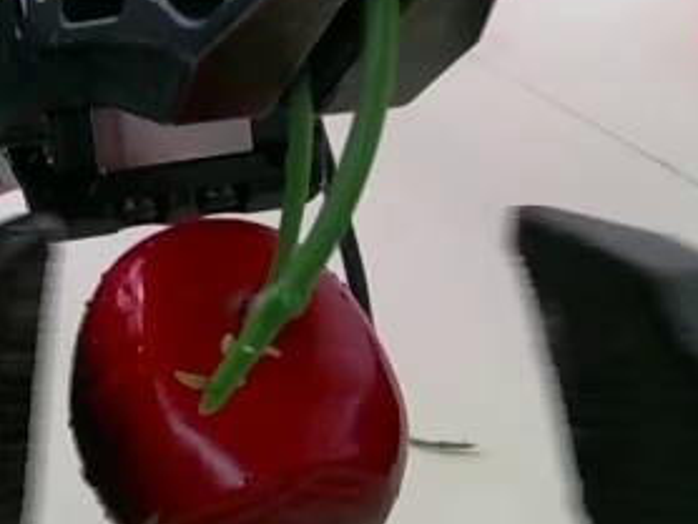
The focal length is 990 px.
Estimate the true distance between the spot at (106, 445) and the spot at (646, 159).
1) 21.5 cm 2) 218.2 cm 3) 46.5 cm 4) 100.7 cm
3)
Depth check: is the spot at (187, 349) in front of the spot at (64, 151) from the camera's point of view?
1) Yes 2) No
1)
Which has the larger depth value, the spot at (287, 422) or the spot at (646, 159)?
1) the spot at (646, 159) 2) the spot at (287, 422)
1)
